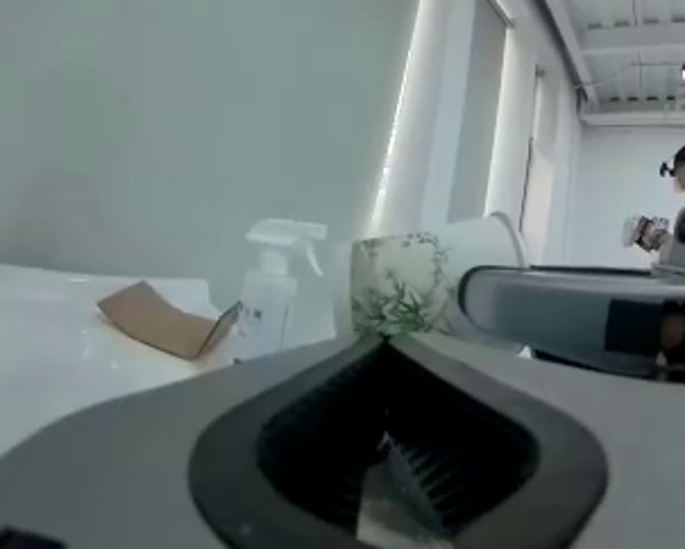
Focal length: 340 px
Input: Between the spot at pixel (103, 114) and the spot at pixel (624, 114), what's the distance in m? Leave out the unit.
Output: 4.332
Input: 0.2 meters — is the spot at pixel (420, 284) closer than that to the camera? (Y/N)
Output: Y
Input: Estimate how far from the lens the spot at pixel (103, 114) is. Report lengths in m. Leave out the unit.
Output: 0.652
Input: what depth is the spot at pixel (520, 159) at
Report lengths in m. Leave out the unit.
Output: 2.054
Input: Tell me the distance from the camera to the spot at pixel (624, 114). Report lengths in m. Leave out the unit.
Output: 2.668
Input: Between the spot at pixel (520, 159) and the spot at pixel (409, 110), what's the distance in m? Leave out the unit.
Output: 1.202
Input: I'd like the distance from the camera to the spot at pixel (252, 350). Report lengths in m. Leave out the unit.
Output: 0.389
